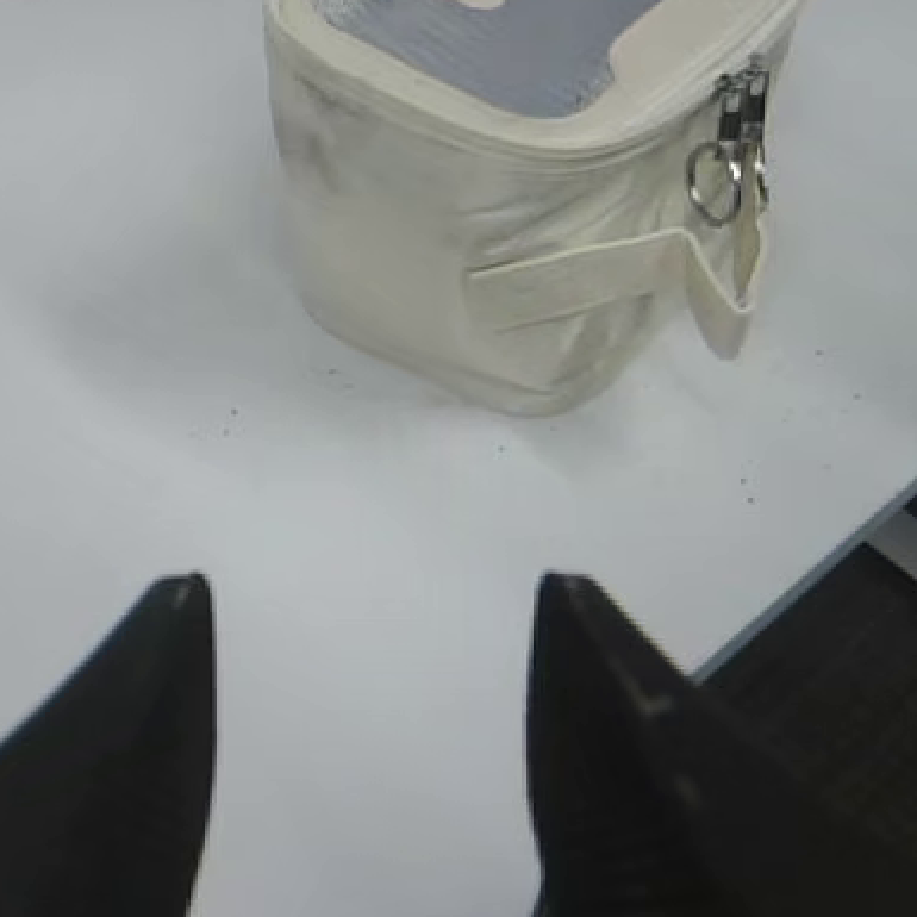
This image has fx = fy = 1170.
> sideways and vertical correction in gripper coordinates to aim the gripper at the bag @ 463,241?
Move the gripper 1.4 in to the right and 1.3 in down.
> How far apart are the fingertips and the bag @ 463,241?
About 11.3 in from the bag @ 463,241.
